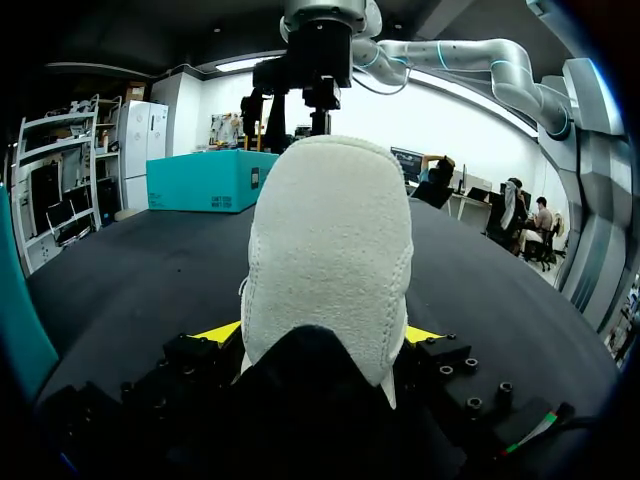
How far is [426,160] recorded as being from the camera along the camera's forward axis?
1.832m

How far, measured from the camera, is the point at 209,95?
8.645 feet

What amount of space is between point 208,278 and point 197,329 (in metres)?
0.076

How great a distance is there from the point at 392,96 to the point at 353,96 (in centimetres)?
60.6

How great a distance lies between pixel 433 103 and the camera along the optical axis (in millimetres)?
2413

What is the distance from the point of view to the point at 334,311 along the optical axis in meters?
0.068

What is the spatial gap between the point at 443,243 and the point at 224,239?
396 mm

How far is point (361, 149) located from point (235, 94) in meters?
3.827

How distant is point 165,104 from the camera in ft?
6.925

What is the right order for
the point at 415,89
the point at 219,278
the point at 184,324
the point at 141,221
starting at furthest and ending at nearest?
1. the point at 415,89
2. the point at 141,221
3. the point at 219,278
4. the point at 184,324

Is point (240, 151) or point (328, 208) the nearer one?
point (328, 208)

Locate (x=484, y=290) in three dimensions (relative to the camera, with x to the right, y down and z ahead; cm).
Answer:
(21.9, 6.0, 21.0)

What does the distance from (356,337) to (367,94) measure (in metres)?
3.413

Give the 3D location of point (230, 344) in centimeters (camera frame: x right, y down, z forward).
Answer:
(-3.9, 4.4, 8.1)

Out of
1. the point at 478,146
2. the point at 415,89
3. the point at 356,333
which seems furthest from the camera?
the point at 478,146

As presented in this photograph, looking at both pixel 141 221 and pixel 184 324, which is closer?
pixel 184 324

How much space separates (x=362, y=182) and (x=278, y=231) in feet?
0.114

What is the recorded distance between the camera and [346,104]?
2598mm

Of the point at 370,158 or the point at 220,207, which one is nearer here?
the point at 370,158

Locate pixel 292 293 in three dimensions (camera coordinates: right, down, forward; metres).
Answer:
(-0.009, 0.017, 0.071)

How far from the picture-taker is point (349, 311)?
68 millimetres

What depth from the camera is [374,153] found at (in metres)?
0.074

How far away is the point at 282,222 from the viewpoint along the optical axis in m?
0.074
